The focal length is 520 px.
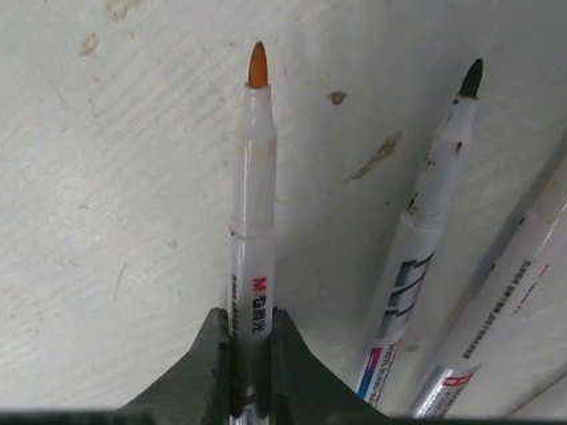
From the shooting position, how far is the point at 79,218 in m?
0.147

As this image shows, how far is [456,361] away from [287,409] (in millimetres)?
72

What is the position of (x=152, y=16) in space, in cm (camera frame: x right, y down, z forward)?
(-3.0, -4.4, 11.8)

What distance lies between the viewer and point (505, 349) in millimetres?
137

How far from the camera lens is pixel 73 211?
5.77 inches

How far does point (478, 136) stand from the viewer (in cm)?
11.6

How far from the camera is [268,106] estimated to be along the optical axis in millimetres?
110

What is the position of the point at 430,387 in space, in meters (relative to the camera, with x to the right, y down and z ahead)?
(0.040, 0.048, 0.140)

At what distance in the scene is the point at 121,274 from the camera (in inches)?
6.03

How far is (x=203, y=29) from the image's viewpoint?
11.8 centimetres

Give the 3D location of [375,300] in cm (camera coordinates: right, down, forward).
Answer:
(2.4, 2.3, 13.4)

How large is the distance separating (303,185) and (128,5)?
2.25 inches

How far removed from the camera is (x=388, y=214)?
128mm

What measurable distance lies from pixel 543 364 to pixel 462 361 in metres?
0.024

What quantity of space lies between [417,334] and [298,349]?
49 mm

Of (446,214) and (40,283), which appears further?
(40,283)

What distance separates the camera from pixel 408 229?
12.1 centimetres

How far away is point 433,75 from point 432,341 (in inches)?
2.79

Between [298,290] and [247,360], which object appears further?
[298,290]

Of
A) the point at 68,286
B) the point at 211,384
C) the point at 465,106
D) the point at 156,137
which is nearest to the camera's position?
the point at 211,384

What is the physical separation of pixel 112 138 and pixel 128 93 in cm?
1.3

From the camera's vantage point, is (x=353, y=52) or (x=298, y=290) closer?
(x=353, y=52)

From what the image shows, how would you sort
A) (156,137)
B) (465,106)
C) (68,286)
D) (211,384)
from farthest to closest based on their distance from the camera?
(68,286) > (156,137) > (465,106) > (211,384)
